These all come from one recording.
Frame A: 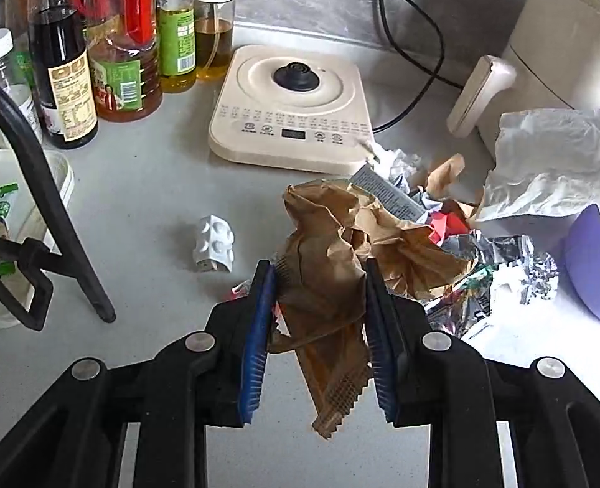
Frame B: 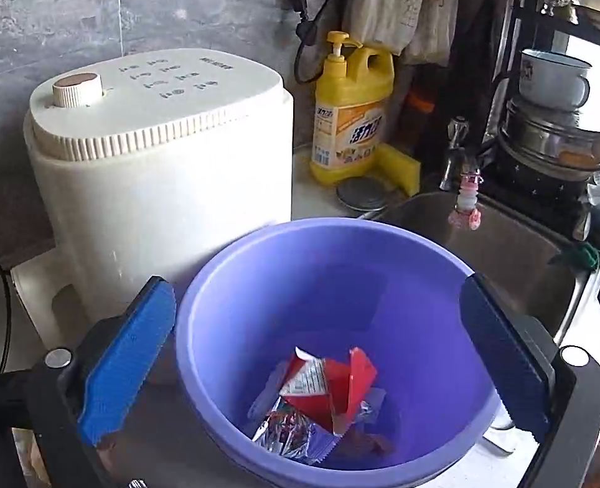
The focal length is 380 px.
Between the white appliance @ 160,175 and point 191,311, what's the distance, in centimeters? 7.9
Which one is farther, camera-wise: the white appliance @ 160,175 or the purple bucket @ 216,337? purple bucket
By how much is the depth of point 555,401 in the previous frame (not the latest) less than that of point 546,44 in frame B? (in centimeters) 52.4
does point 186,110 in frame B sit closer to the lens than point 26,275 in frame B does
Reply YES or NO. YES.
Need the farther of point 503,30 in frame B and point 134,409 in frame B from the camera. point 503,30 in frame B
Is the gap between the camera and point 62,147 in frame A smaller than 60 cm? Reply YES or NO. YES.
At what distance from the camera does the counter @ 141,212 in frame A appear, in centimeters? 32.0
